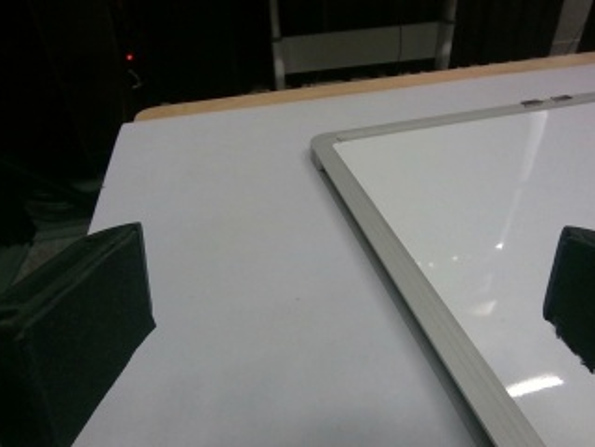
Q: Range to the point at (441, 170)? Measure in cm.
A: Around 28.9 centimetres
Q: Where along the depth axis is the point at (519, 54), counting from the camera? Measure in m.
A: Around 2.195 metres
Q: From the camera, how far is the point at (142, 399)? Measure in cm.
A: Around 17.6 centimetres
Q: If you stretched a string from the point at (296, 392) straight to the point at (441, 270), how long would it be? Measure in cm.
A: Around 9.9 centimetres
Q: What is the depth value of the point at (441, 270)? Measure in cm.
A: Around 21.3 centimetres
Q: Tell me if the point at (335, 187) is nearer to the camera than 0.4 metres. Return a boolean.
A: True
